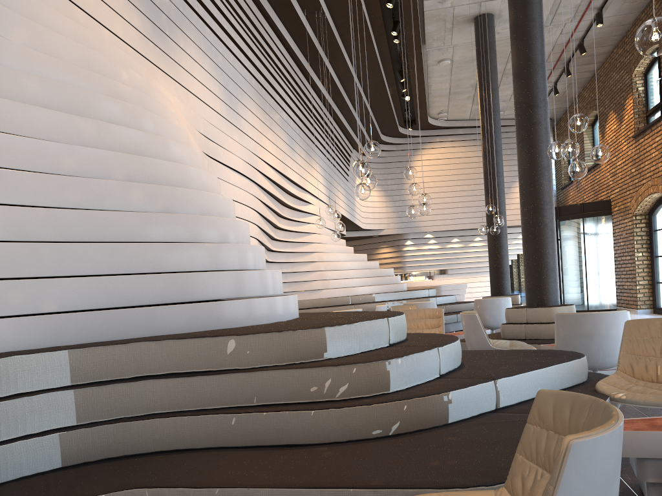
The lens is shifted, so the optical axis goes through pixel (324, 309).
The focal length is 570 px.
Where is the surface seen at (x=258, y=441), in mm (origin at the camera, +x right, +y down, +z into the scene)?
(-309, 622, 2687)

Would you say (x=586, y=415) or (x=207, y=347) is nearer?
(x=586, y=415)

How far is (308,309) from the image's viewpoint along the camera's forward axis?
35.4 feet

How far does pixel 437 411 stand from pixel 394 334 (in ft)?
2.34

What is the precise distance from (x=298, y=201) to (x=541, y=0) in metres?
4.91

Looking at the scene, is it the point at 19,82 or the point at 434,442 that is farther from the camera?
the point at 19,82

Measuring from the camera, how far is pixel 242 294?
3.59 metres

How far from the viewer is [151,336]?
3058mm

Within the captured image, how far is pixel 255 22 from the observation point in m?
8.02

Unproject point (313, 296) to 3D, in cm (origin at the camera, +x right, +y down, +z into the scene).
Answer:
(-21, -26, 1096)

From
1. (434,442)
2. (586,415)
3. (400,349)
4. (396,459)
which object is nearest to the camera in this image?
(586,415)

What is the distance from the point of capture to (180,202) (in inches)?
139

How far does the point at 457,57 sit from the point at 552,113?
682cm

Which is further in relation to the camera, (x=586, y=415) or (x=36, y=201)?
(x=36, y=201)

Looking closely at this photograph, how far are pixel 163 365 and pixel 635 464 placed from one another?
7.50ft

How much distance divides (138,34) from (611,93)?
12671 millimetres

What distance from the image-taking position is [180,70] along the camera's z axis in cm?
523

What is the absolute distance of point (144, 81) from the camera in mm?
4067

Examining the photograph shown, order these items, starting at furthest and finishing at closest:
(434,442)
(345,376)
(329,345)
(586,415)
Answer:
(329,345) > (345,376) > (434,442) > (586,415)

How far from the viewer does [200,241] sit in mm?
3545

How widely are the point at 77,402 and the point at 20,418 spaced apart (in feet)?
0.79

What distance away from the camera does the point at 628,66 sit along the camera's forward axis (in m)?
12.3

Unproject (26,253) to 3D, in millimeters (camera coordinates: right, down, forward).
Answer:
(-1455, -274, 2781)
